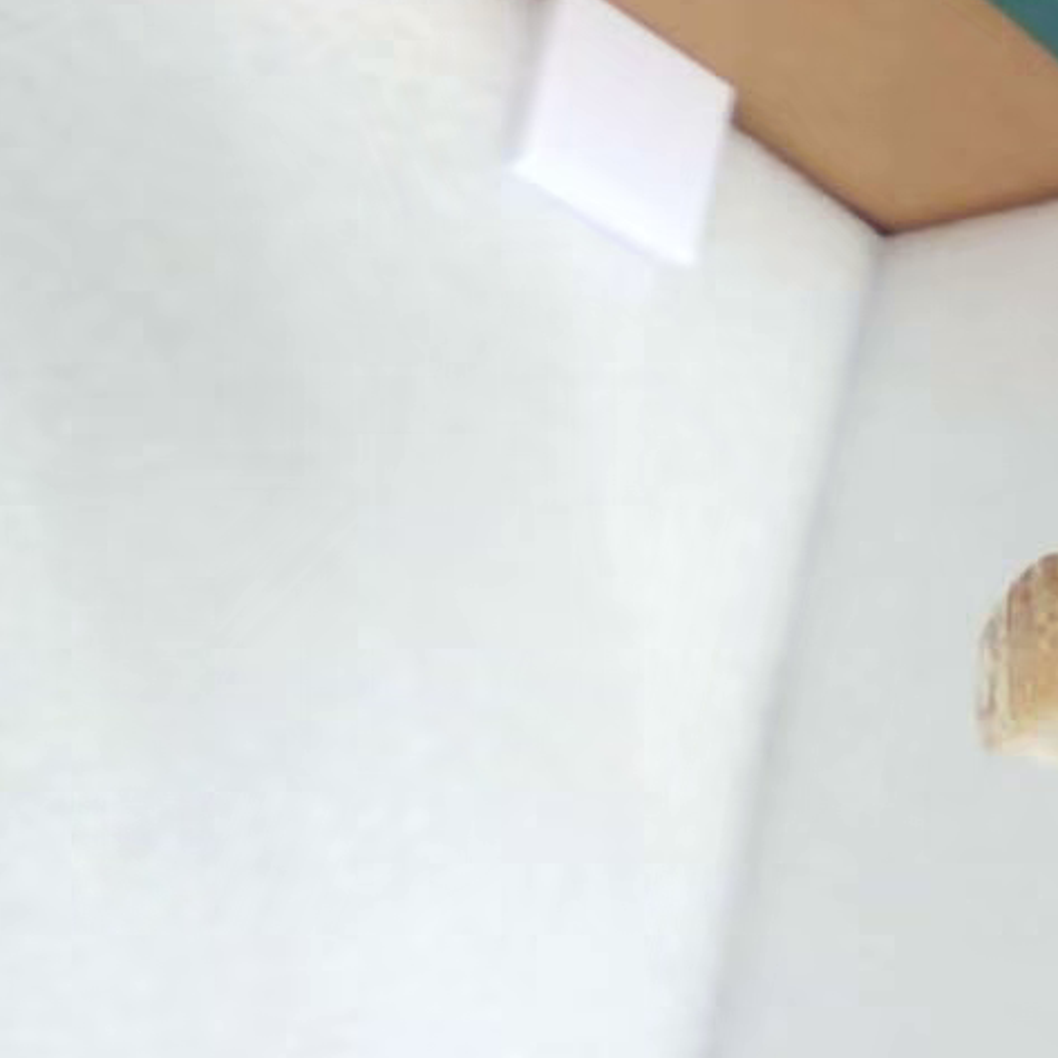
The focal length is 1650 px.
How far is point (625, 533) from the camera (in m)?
0.570
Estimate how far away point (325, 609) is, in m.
0.498
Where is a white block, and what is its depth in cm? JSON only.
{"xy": [629, 106], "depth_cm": 55.1}
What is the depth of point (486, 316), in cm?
53.2
